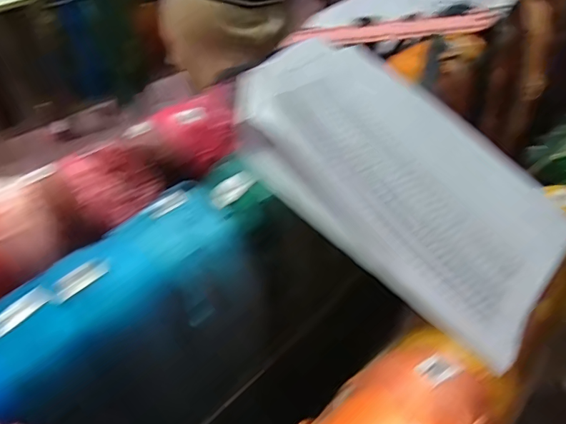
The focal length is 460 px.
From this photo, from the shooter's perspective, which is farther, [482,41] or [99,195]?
[482,41]

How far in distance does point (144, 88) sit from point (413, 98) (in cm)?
153.3

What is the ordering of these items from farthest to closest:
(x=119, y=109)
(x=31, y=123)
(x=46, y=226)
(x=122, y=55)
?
(x=119, y=109)
(x=122, y=55)
(x=31, y=123)
(x=46, y=226)

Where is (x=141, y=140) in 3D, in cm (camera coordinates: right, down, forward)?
(-15.3, -7.7, 49.4)

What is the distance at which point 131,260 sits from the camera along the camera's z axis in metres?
0.312

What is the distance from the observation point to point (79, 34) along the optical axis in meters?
1.516

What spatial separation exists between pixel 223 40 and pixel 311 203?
0.768 meters

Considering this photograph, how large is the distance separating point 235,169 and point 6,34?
124.6 cm

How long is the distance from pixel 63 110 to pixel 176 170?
1.274m

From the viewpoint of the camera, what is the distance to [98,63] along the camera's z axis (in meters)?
1.645

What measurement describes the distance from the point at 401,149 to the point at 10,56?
1.312 meters

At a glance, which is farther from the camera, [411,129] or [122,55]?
[122,55]

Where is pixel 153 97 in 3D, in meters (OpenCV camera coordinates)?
(-0.517, -0.457, 1.831)

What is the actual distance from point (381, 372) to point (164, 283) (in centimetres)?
18.5

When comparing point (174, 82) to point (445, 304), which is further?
point (174, 82)

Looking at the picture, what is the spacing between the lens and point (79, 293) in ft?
0.957

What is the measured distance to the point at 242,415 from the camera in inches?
20.55

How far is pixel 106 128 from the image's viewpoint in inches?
74.77

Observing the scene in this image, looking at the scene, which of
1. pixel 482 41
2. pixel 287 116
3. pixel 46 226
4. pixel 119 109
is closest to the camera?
pixel 287 116

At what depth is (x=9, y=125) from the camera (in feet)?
4.624

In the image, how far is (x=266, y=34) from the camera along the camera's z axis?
1044 millimetres

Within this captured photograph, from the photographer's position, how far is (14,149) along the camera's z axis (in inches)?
69.26

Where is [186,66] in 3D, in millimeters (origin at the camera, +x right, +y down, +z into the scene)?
(-225, -340, 1077)
